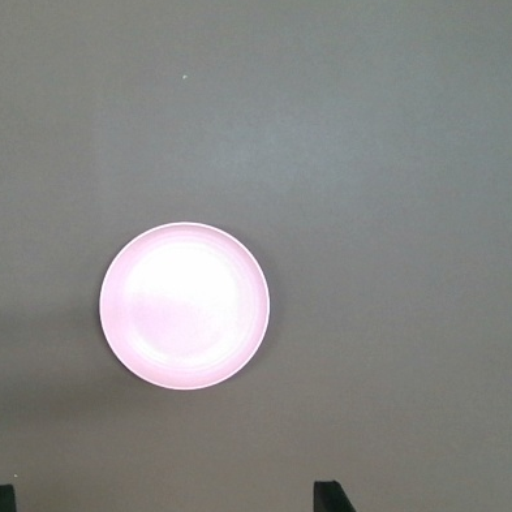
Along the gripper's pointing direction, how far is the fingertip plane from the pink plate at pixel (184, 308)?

44.1 centimeters

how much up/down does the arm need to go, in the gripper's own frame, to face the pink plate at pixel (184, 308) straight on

0.9 centimeters up

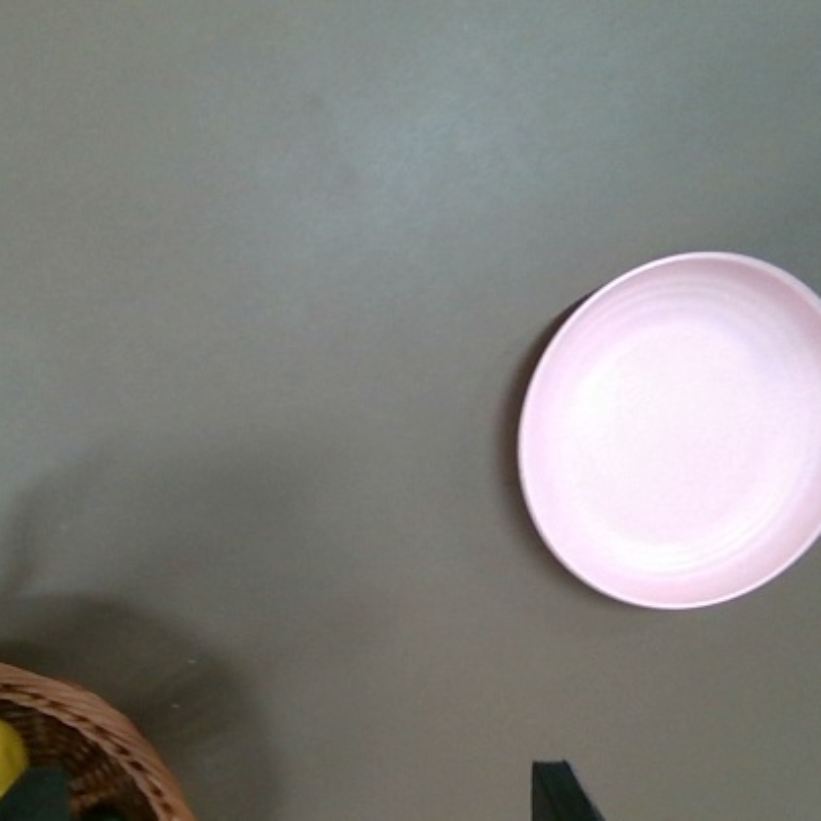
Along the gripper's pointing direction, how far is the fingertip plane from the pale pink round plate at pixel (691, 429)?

29.0 centimeters

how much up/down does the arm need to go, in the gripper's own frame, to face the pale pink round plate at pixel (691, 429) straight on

6.1 centimeters up

